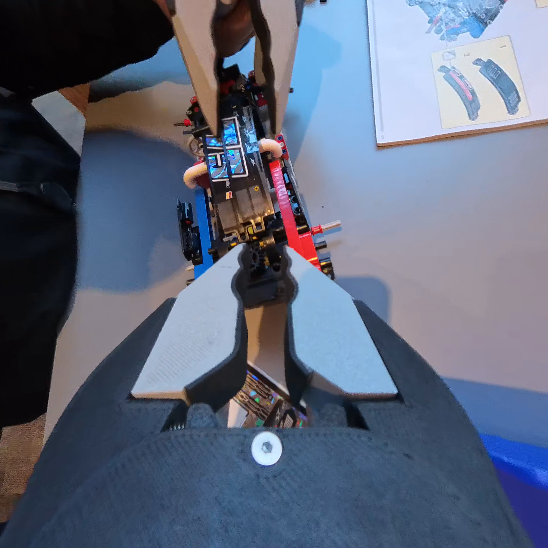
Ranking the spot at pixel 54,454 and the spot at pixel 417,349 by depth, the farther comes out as the spot at pixel 417,349.
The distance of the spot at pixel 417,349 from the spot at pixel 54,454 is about 19.5 cm.
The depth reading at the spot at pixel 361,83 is 24.7 cm.
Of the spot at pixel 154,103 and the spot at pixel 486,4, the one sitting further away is the spot at pixel 154,103.
